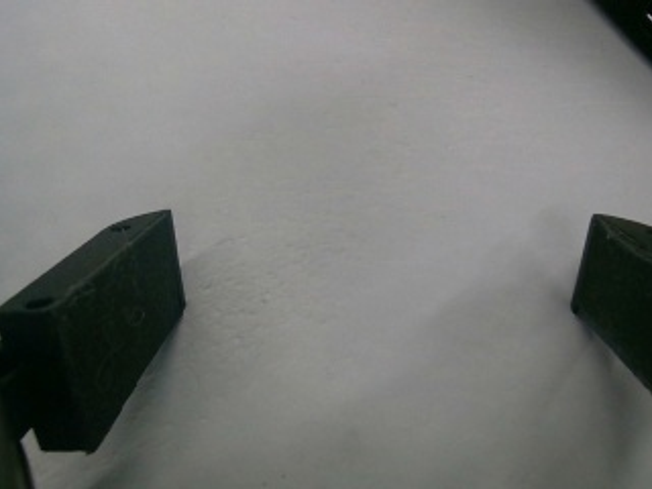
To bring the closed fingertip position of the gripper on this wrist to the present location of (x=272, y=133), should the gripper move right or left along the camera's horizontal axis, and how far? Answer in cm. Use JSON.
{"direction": "left", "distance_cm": 3.0}

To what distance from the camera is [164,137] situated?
0.118m

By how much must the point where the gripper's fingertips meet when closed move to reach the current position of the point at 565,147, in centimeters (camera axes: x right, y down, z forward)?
(4.8, -2.8, 0.4)

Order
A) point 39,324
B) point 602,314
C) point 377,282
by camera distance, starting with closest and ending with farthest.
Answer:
point 39,324
point 602,314
point 377,282

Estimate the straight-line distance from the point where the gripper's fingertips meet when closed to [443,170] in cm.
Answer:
2.5

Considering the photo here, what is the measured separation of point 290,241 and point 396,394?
4.2 centimetres

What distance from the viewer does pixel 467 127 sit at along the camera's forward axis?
118 millimetres

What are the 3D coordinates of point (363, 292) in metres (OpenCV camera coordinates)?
(0.009, 0.011, 0.099)

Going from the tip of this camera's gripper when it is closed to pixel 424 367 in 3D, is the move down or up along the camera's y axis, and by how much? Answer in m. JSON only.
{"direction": "down", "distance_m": 0.024}

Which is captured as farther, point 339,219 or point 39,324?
point 339,219

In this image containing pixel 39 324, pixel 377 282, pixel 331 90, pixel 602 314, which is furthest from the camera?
pixel 331 90

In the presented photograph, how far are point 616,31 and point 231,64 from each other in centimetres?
11.9

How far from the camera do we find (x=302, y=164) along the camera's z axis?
114 mm

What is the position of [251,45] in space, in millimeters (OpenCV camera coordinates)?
(-22, -59, 131)

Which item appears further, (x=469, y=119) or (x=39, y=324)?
(x=469, y=119)

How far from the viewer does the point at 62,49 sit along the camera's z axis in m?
0.133

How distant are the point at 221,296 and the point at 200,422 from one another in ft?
0.086

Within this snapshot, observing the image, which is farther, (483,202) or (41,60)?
(41,60)

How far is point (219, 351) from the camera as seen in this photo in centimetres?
9.5

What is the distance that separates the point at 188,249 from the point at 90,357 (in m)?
0.043

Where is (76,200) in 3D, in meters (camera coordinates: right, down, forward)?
(-0.061, -0.011, 0.111)

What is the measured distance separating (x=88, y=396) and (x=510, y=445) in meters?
0.075

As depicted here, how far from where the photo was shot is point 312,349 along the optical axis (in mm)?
94

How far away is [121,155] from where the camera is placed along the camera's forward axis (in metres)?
0.116

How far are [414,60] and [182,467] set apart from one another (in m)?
0.119

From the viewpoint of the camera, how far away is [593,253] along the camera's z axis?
0.260 feet

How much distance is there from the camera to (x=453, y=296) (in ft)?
0.322
